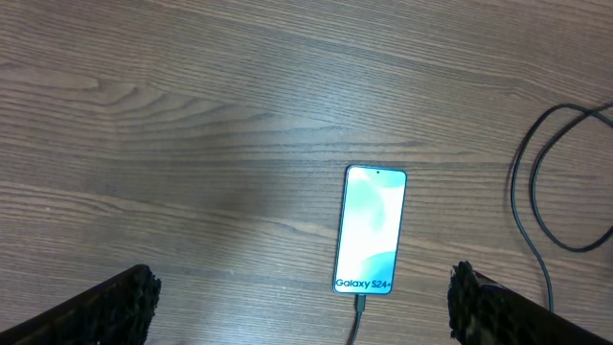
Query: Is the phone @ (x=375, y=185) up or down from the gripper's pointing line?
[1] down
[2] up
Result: [1] down
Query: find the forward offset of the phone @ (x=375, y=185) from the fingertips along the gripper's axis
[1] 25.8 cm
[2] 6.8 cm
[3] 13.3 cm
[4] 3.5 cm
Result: [1] 25.8 cm
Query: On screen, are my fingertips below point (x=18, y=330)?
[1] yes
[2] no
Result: [2] no
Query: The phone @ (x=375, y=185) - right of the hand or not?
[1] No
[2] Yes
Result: [2] Yes
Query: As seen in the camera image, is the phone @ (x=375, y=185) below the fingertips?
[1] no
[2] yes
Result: [1] no
